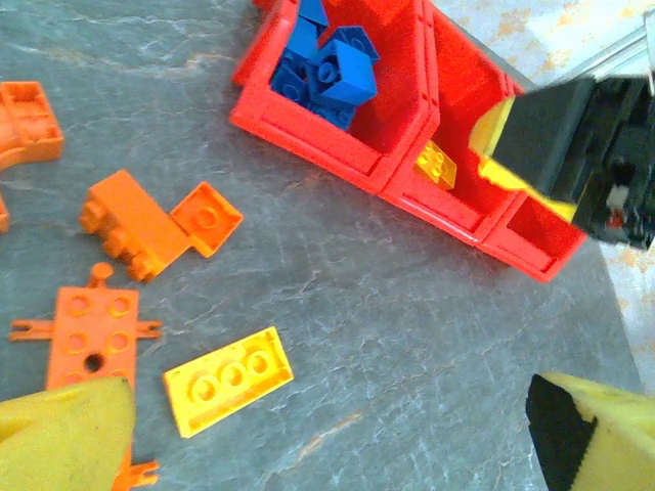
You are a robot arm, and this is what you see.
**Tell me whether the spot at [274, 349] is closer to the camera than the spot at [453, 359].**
yep

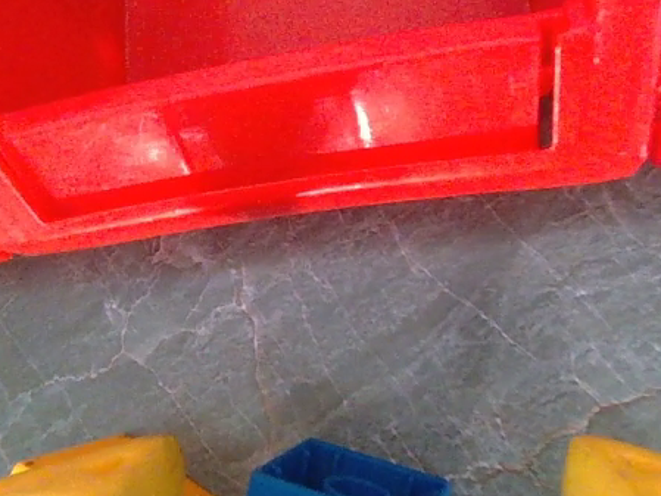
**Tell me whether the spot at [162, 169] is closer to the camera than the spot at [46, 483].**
nope

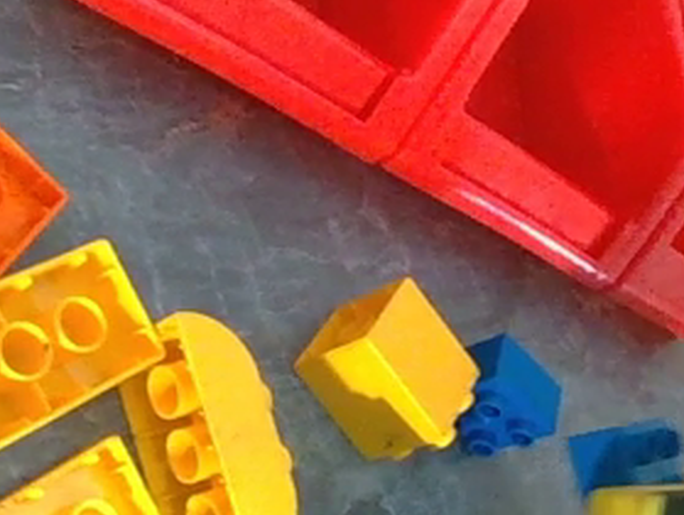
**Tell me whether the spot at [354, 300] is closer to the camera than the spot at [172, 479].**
nope

